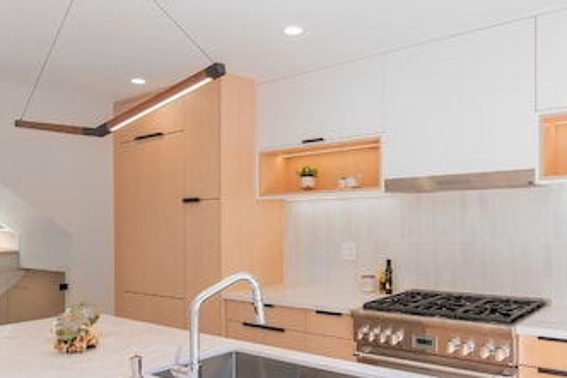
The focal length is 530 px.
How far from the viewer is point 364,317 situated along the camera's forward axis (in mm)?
2882

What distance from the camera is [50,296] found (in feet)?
15.3

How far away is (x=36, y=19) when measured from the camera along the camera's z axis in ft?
9.78

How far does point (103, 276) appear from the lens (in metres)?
4.68

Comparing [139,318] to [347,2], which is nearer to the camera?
[347,2]

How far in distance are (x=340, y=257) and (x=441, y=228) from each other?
0.82 meters

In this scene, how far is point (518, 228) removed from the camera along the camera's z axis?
295cm

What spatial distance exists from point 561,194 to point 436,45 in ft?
3.58

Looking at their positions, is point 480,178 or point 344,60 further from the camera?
point 344,60

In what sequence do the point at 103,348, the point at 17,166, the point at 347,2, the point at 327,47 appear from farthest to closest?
the point at 17,166 > the point at 327,47 > the point at 347,2 > the point at 103,348

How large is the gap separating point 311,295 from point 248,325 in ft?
1.56

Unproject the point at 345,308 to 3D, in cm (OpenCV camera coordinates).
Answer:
(37, 70, 302)

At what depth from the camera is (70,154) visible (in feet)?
15.2

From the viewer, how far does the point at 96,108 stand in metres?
4.71

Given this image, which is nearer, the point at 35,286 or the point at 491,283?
the point at 491,283

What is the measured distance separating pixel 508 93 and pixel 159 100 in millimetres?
1744

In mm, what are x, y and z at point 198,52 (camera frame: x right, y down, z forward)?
(-503, -829, 3416)

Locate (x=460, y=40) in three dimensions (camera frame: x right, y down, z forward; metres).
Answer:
(0.99, -0.82, 2.93)

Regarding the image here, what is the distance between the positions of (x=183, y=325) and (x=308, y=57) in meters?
2.14

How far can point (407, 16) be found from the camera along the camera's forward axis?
2768mm

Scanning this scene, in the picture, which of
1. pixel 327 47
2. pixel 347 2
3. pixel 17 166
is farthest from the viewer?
pixel 17 166

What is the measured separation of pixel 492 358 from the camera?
2.39 metres

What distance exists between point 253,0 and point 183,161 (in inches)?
67.3
